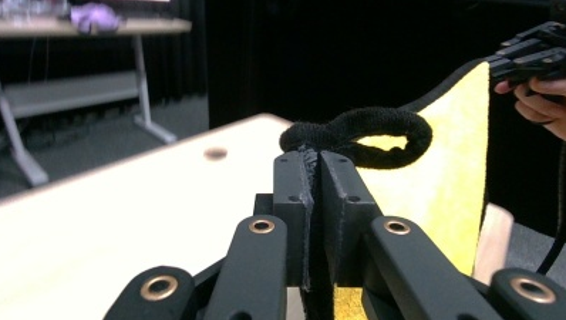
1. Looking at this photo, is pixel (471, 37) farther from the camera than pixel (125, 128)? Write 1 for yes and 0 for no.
0
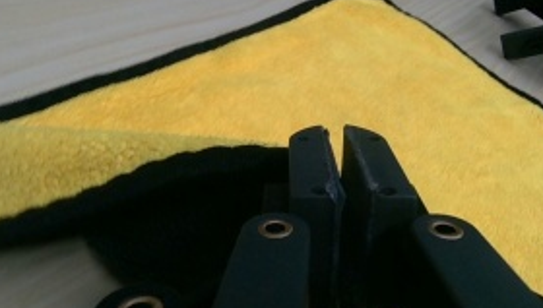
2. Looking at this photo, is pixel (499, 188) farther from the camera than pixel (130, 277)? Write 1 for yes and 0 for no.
1
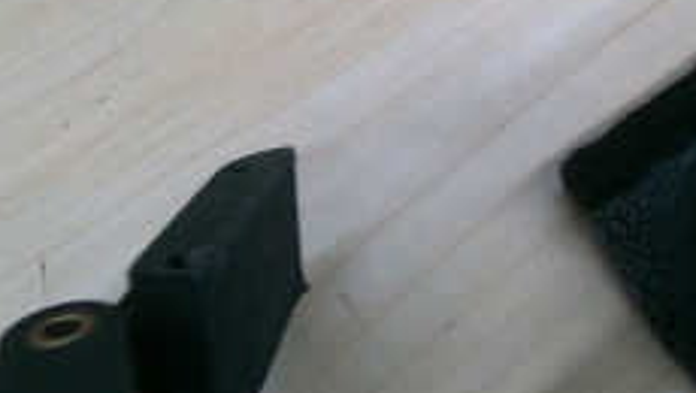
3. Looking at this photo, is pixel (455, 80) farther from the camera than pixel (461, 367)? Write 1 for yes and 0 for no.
1
